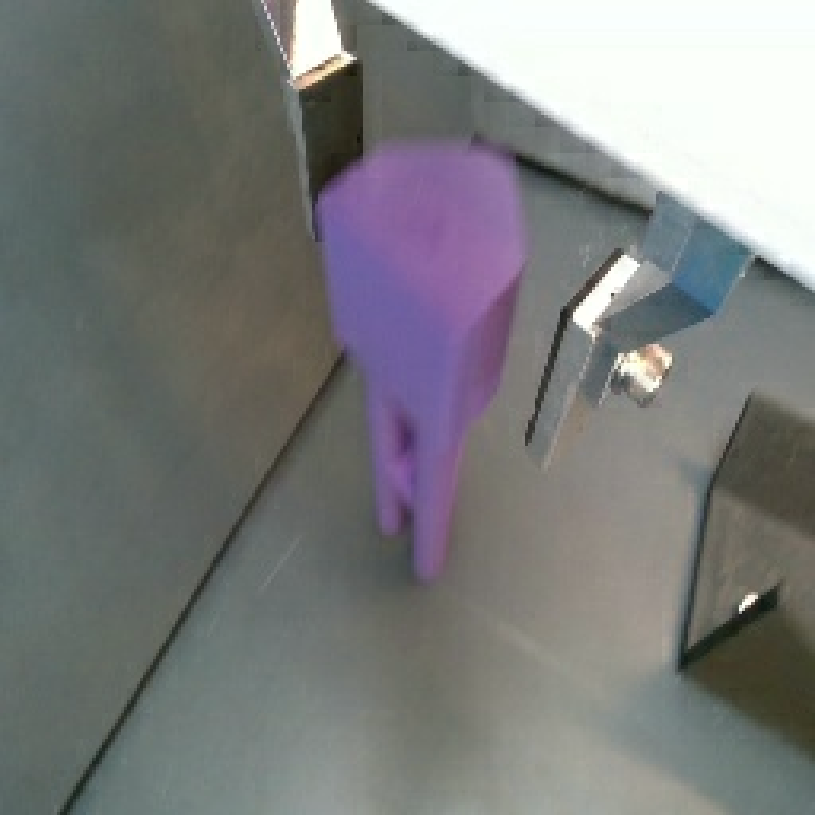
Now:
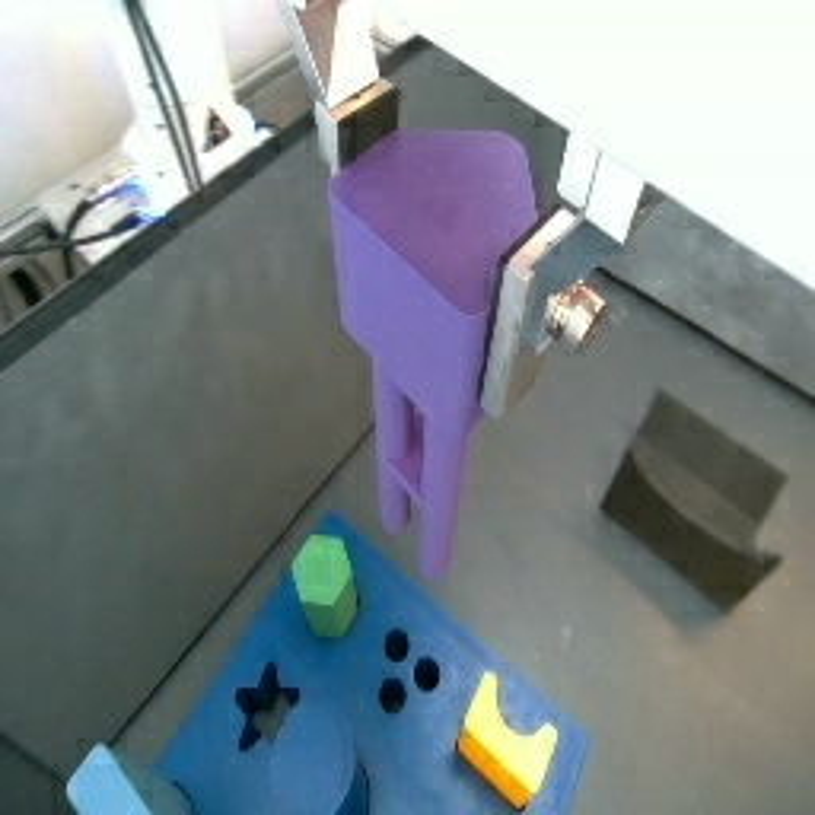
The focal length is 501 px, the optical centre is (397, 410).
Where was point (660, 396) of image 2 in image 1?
[754, 408]
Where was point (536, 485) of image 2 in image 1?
[549, 646]
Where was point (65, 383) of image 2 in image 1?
out of view
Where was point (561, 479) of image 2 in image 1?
[595, 617]
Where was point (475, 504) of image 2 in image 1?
[435, 728]
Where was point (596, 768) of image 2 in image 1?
out of view
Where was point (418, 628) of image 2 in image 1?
out of view
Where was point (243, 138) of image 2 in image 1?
out of view
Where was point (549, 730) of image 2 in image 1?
out of view
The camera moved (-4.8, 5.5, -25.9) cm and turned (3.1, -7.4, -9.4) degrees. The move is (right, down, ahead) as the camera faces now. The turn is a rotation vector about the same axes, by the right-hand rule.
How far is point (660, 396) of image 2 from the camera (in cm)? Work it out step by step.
Same point in image 1: (754, 408)
Lens distortion: small
Without the rotation = (754, 408) rotated by (-3.1, 7.4, 9.4) degrees = (856, 507)
Parallax in x = 856 − 660 = 196 px
Pixels from centre = 856 − 397 = 459 px
Depth = (focal length × move right − pixels from centre × move ahead) / parallax = (501 × (-4.8) − 459 × (-25.9)) / 196 = (-2404.8 − (-11888.1)) / 196 = 9483.3 / 196 = 48.4 cm
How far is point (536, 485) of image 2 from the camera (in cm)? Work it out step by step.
Same point in image 1: (549, 646)
Lens distortion: small, but non-square pixels can throw off triangulation
Depth ≈ 47.9 cm
